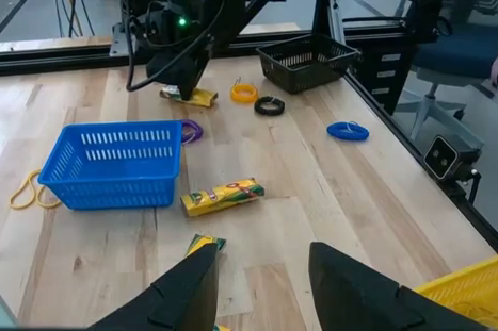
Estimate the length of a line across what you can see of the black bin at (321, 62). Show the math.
True size ≈ 17.5 cm
Edge pixels: (263, 74), (354, 49)
Size in pixels = √((354 − 263)² + (74 − 49)²) = 94 px
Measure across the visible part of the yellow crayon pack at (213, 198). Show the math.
True size ≈ 9.3 cm
Edge pixels: (184, 207), (260, 186)
Size in pixels = √((260 − 184)² + (207 − 186)²) = 79 px
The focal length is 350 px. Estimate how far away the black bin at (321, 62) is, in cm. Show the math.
Depth = focal length × true size ÷ size in pixels = 350 × 17.5 ÷ 94 = 65.2 cm
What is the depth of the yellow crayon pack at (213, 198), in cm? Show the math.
Depth = focal length × true size ÷ size in pixels = 350 × 9.3 ÷ 79 = 41.2 cm
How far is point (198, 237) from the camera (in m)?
0.364
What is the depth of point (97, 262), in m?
0.363
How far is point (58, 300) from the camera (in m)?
0.332
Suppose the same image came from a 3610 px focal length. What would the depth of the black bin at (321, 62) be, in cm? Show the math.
Depth = focal length × true size ÷ size in pixels = 3610 × 17.5 ÷ 94 = 672.1 cm
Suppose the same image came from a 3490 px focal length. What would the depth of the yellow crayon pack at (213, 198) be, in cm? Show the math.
Depth = focal length × true size ÷ size in pixels = 3490 × 9.3 ÷ 79 = 410.8 cm
